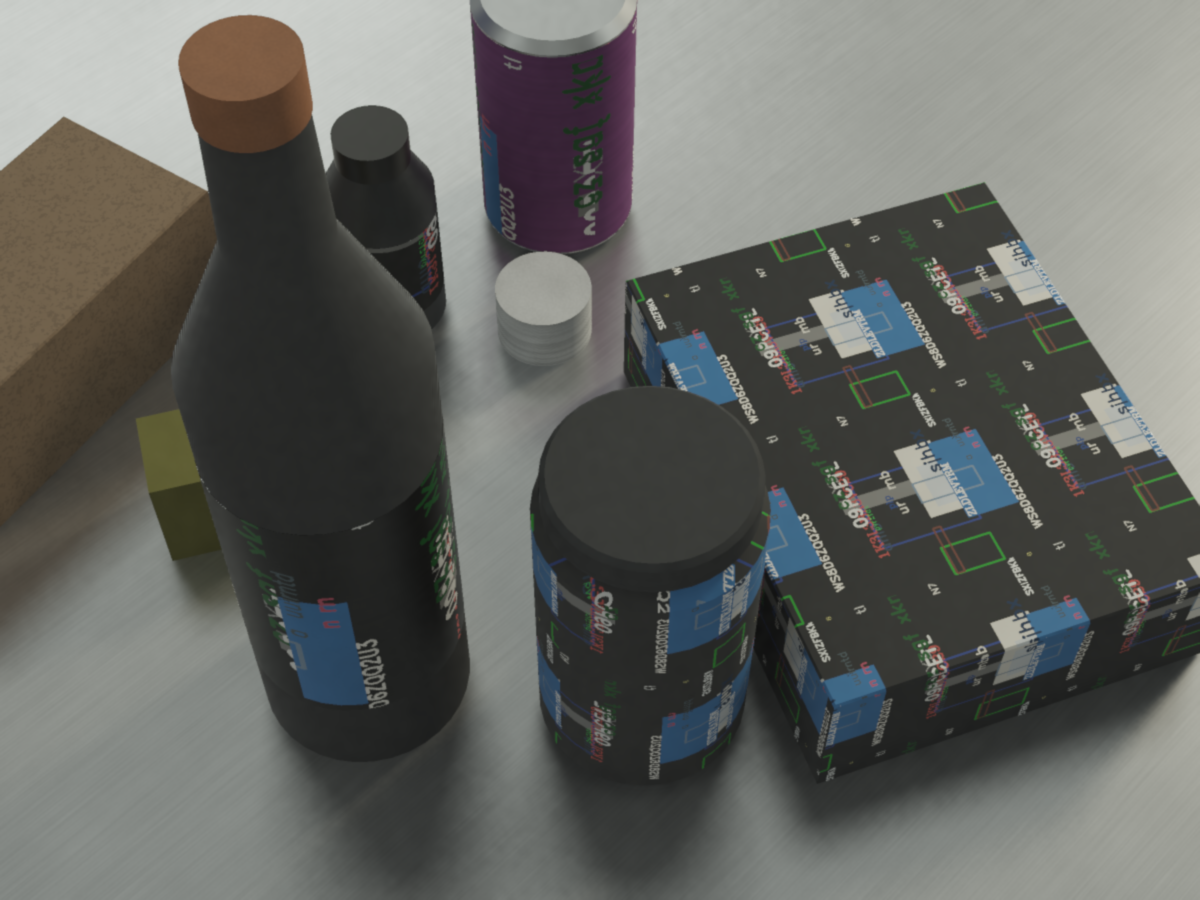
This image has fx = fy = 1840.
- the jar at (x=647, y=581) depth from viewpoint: 54.4 cm
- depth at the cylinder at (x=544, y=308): 75.1 cm
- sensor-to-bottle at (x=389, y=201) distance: 71.3 cm
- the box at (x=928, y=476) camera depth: 66.3 cm
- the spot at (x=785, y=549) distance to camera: 64.5 cm
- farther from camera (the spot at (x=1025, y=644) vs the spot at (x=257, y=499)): The spot at (x=1025, y=644)
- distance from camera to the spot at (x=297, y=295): 48.5 cm
